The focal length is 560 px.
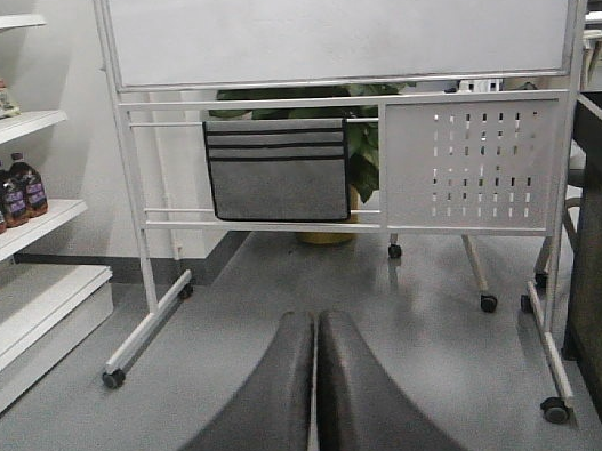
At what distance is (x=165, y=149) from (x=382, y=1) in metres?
1.000

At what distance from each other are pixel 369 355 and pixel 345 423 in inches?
0.74

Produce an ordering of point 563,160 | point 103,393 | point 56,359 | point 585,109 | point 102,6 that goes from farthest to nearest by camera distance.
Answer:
point 56,359
point 103,393
point 102,6
point 563,160
point 585,109

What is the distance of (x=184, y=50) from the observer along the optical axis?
1.515m

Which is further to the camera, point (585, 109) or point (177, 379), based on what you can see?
point (177, 379)

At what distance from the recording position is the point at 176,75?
5.081ft

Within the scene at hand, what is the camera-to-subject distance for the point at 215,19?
1466 mm

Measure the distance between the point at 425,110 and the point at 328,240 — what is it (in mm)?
1152

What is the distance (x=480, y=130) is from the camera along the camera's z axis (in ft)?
4.706

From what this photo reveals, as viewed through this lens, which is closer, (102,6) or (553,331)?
(102,6)

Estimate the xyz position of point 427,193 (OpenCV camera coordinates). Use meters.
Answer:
(0.345, -0.087, 1.528)

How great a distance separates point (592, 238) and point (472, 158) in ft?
1.244

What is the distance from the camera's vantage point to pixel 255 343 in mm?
1835

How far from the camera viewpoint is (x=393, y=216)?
1575 millimetres

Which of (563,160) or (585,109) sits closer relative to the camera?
(585,109)

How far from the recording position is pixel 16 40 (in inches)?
78.35

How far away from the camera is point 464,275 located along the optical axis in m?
2.157

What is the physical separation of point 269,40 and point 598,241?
3.245ft

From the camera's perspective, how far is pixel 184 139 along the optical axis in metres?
2.012

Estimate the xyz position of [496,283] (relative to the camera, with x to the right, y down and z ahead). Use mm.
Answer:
(721, 216, 2082)

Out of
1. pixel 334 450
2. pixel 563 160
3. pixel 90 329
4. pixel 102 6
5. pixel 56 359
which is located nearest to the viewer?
pixel 334 450

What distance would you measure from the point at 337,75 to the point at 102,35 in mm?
649

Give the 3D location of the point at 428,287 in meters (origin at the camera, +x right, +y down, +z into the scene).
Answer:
(0.474, 0.230, 2.090)
